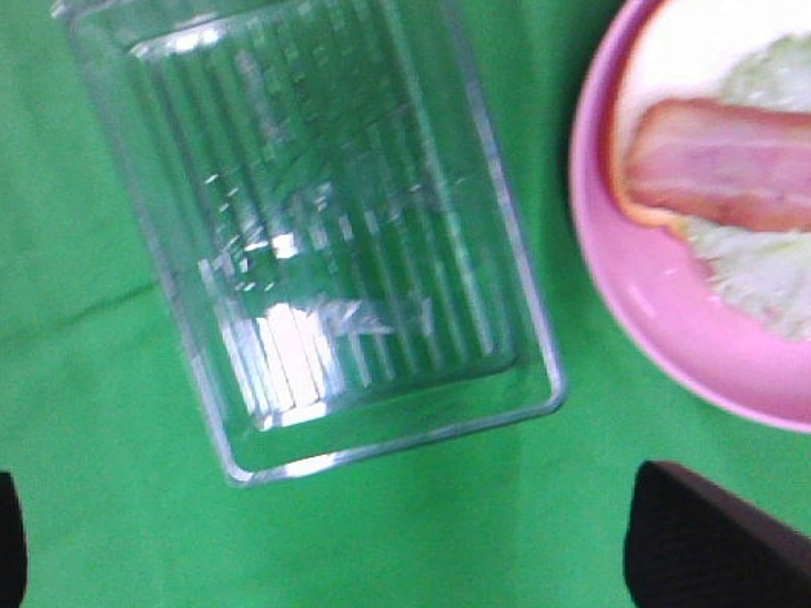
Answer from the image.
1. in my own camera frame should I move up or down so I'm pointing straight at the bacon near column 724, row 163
Up
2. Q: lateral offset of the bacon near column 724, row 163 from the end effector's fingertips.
149 millimeters to the right
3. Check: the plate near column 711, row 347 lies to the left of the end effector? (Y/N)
N
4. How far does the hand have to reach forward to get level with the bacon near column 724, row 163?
About 178 millimeters
